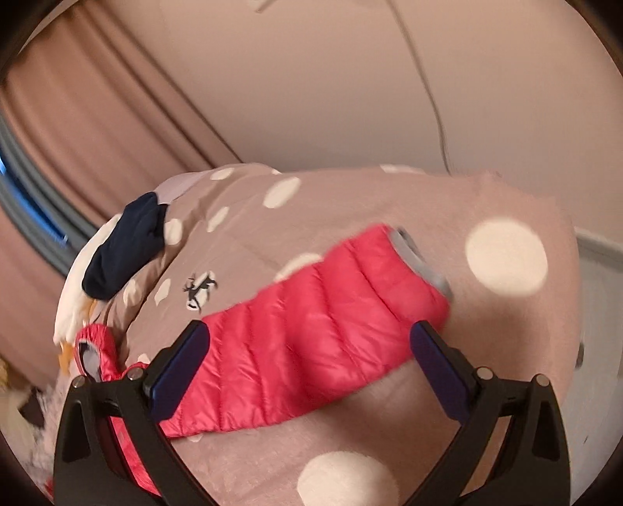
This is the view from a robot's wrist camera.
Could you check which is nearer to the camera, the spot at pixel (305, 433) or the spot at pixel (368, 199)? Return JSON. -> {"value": "spot at pixel (305, 433)"}
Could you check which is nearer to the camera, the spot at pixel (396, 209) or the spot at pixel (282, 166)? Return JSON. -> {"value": "spot at pixel (396, 209)"}
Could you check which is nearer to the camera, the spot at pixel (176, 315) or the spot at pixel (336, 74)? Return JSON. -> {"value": "spot at pixel (176, 315)"}
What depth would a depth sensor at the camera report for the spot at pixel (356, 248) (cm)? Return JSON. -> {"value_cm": 18.9}
